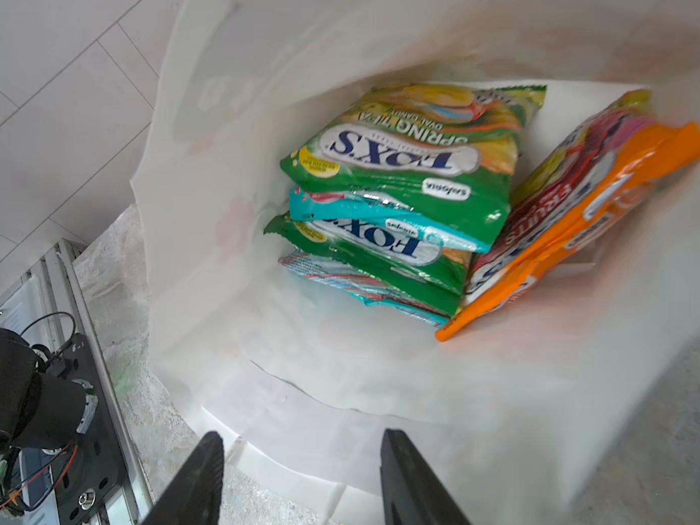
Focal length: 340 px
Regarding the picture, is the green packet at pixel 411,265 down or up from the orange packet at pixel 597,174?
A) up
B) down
B)
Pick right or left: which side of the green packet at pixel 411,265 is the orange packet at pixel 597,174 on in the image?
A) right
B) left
A)
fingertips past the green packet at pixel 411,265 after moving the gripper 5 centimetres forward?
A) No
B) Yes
A)
